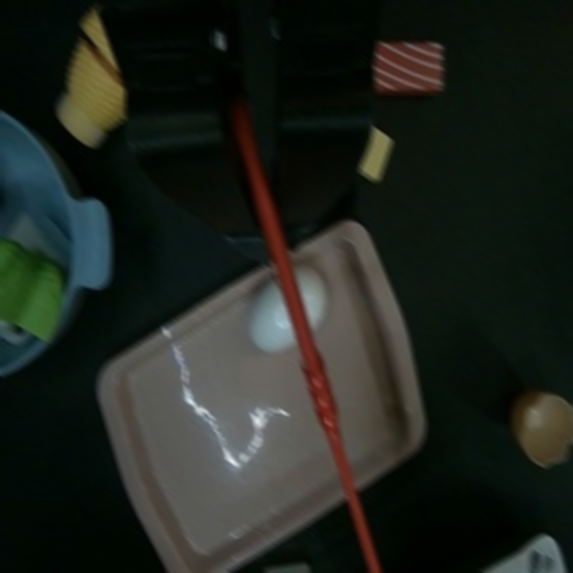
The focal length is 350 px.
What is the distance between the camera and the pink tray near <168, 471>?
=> About 28.3 cm from the camera.
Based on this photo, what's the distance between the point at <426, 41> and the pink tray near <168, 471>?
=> Best guess: 33.2 cm.
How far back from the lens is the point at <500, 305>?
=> 30.8 cm or so.
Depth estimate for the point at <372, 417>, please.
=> 30.2 cm from the camera.
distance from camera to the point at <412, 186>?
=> The point at <412, 186> sits about 28.8 cm away.
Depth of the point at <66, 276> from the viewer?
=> 21.8 cm or so.
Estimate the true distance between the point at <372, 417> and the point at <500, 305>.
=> Somewhere around 13.5 cm.
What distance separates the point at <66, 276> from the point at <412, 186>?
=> Roughly 25.8 cm in a straight line.
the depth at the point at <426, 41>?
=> It's about 27.8 cm away.
